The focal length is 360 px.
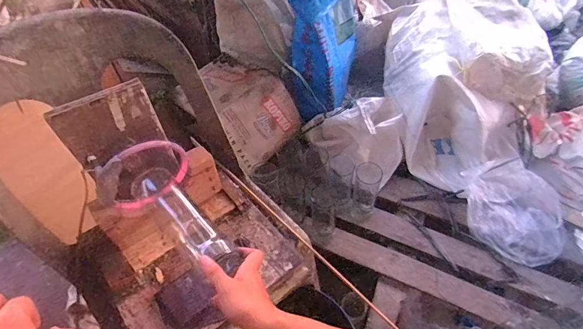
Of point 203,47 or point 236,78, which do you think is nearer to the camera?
point 236,78

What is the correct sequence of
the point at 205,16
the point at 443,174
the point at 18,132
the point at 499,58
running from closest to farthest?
the point at 18,132 → the point at 499,58 → the point at 443,174 → the point at 205,16

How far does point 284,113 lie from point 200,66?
1.544 feet

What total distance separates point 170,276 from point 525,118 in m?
1.16

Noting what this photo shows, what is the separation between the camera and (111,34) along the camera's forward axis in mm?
637

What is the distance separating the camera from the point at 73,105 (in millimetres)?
580

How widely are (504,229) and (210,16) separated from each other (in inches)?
46.11

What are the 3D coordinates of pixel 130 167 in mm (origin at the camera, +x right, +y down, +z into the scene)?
(-293, 6, 693)

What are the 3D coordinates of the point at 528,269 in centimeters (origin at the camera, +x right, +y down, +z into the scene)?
(66.9, 29.4, 93.2)

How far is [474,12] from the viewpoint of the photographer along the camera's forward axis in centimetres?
114.2

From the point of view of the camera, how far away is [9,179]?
0.91m

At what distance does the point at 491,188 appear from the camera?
1058 millimetres

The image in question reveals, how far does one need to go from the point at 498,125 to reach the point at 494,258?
1.435 ft

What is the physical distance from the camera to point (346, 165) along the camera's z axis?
1.12 metres

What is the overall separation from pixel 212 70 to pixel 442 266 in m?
0.96

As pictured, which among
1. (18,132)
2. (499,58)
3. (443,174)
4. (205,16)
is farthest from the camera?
(205,16)

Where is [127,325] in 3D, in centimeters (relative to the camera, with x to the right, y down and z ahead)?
(-27.0, 26.8, 62.7)

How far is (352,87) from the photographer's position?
4.735ft

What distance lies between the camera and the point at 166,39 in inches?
26.06

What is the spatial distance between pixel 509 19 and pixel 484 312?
36.16 inches

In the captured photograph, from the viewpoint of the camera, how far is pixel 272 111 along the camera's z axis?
1120 mm

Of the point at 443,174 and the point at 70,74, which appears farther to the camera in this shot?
the point at 443,174
